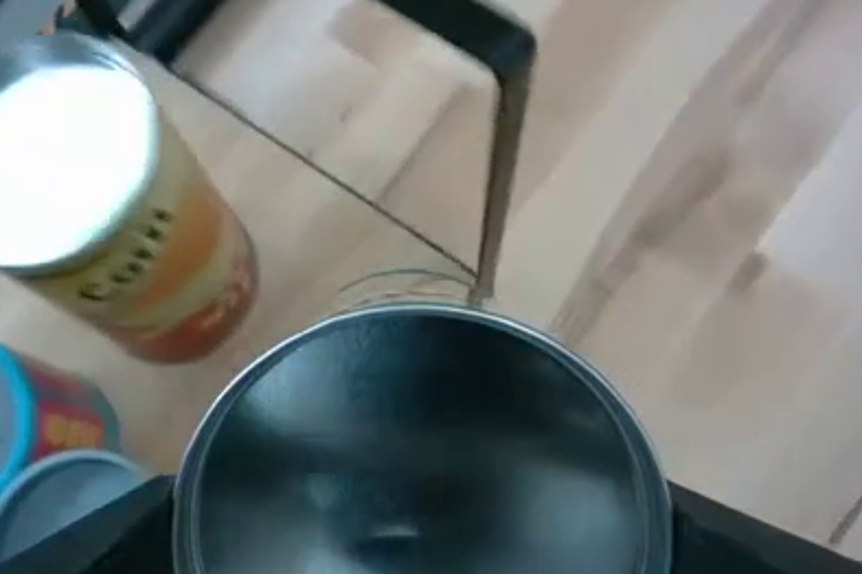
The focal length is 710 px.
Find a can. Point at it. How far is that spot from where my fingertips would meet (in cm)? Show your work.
Where the fingertips would meet: at (410, 507), depth: about 11.0 cm
Can: at (71, 200), depth: about 18.1 cm
Forward = object depth - fingertip depth = 18.1 - 11.0 = 7.1 cm
Right of the fingertips: about -8.0 cm
Down from the fingertips: about -6.6 cm
Total distance = sqrt(forward^2 + right^2 + down^2) = sqrt(7.1^2 + (-8.0)^2 + (-6.6)^2) = 12.6 cm
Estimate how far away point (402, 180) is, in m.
0.323
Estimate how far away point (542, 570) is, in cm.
9.8
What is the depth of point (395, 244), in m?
0.269
